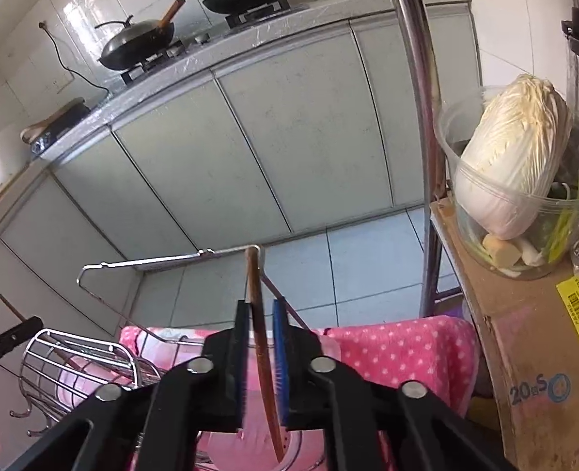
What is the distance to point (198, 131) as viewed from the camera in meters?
0.83

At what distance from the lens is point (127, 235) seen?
45.03 inches

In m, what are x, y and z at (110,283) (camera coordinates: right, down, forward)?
(-0.779, 0.216, 1.127)

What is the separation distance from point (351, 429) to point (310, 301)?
95.8cm

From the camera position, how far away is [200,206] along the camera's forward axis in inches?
40.97

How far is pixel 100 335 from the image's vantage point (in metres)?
0.97

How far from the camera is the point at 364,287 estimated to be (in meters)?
0.96

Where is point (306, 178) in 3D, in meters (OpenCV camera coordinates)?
(0.057, -0.186, 0.970)

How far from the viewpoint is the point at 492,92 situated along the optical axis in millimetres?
287

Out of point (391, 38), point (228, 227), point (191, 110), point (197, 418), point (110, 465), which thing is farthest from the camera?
point (228, 227)

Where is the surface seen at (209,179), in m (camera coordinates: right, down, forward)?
(-0.268, -0.187, 0.961)

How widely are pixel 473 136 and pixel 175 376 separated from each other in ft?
1.18

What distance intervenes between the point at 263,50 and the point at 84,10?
42.64 inches

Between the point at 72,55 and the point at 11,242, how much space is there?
102.4 cm

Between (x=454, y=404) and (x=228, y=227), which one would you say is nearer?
(x=454, y=404)

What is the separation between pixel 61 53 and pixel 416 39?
5.413 feet

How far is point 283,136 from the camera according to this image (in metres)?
0.86

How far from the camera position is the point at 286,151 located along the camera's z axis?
893mm

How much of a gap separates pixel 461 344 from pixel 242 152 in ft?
2.60

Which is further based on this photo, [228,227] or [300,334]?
[228,227]

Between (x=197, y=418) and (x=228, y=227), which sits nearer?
(x=197, y=418)

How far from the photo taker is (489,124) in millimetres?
260

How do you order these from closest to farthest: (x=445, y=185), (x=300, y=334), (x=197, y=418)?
1. (x=197, y=418)
2. (x=300, y=334)
3. (x=445, y=185)
